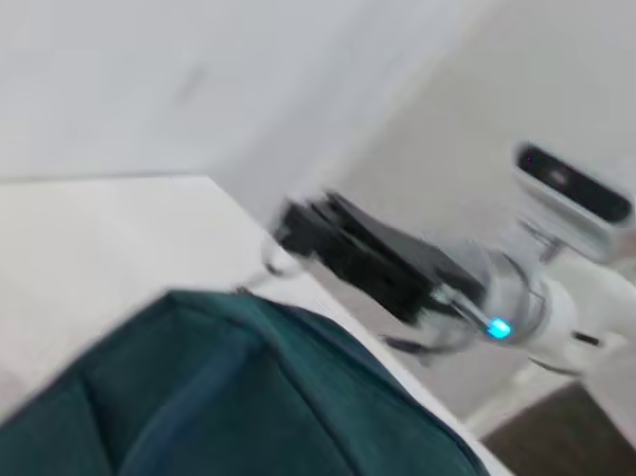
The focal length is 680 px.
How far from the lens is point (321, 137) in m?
1.281

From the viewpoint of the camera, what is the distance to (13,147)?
542mm

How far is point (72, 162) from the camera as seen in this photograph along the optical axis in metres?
0.635

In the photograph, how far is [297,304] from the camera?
819 millimetres

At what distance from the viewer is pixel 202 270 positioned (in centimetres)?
70.7

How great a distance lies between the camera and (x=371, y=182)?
5.617 ft

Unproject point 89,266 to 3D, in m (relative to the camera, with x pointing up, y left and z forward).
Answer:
(-0.024, 0.191, 0.568)

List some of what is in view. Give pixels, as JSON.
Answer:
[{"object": "bag", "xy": [235, 424]}]

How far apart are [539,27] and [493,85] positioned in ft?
0.515

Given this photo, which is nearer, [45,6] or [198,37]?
[45,6]

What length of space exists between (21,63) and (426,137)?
4.229 feet

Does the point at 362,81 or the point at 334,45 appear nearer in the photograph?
the point at 334,45

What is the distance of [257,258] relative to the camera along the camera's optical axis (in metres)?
0.842

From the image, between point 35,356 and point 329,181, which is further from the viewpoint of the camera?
point 329,181

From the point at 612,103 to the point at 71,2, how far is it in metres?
1.383

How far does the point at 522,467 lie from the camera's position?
3.706 feet

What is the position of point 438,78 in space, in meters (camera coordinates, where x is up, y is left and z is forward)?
(0.383, -0.287, 1.641)

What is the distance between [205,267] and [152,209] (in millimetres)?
87
